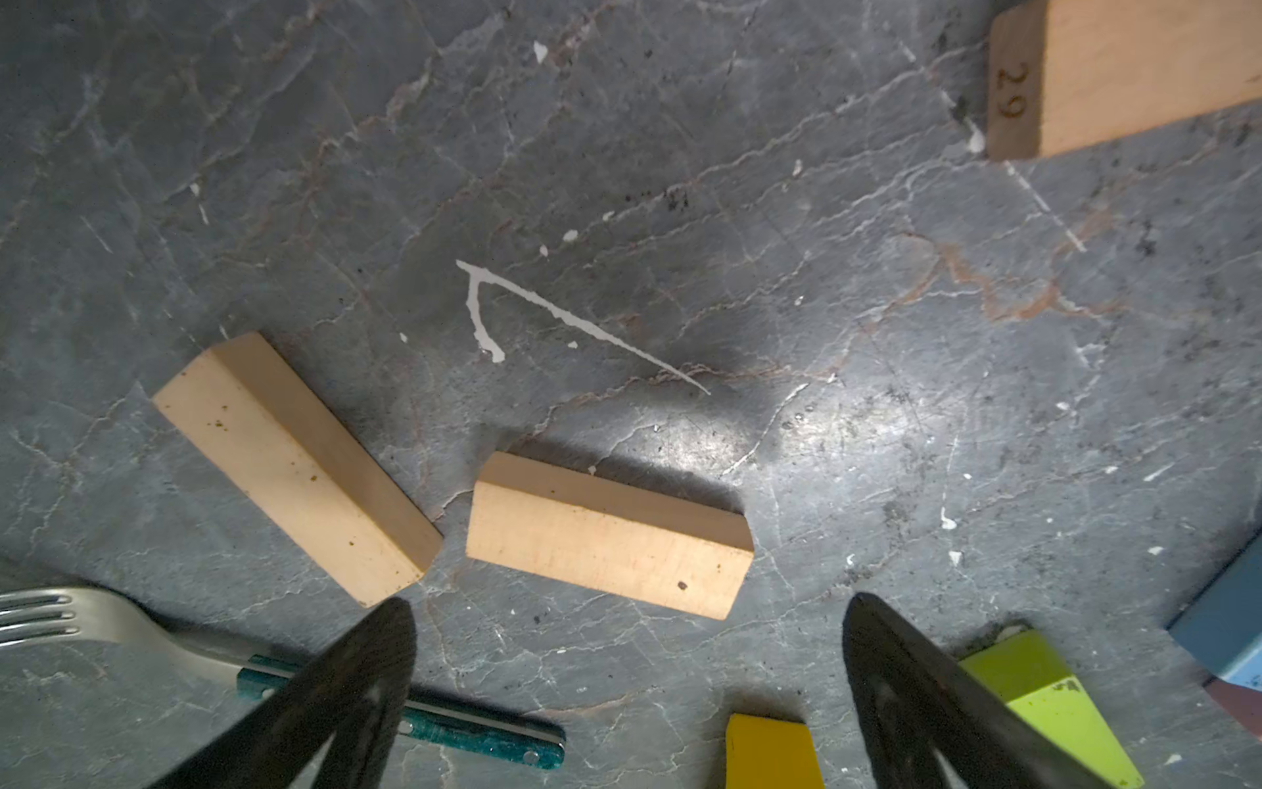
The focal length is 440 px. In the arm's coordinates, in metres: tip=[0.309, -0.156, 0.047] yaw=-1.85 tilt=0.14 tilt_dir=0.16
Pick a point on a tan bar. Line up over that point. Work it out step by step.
Tan bar: at (608, 536)
Going straight down, the gripper lands at: (631, 543)
Offset right in the image ≈ -0.007 m
Offset up in the image ≈ 0.001 m
Image right, in the arm's axes = (cos(yaw), sin(yaw)) = (cos(-1.85), sin(-1.85)) = (-0.276, -0.961)
Image up, in the arm's axes = (-sin(yaw), cos(yaw)) = (0.961, -0.276)
Move = offset right × image right + offset up × image up = -0.007 × (-0.276, -0.961) + 0.001 × (0.961, -0.276) = (0.003, 0.006) m
Target = tip + move = (0.309, -0.156) + (0.003, 0.006) = (0.312, -0.150) m
Distance to move = √(0.003² + 0.006²) = 0.007 m
Lined up already (within 0.02 m)? 0.007 < 0.02, so yes
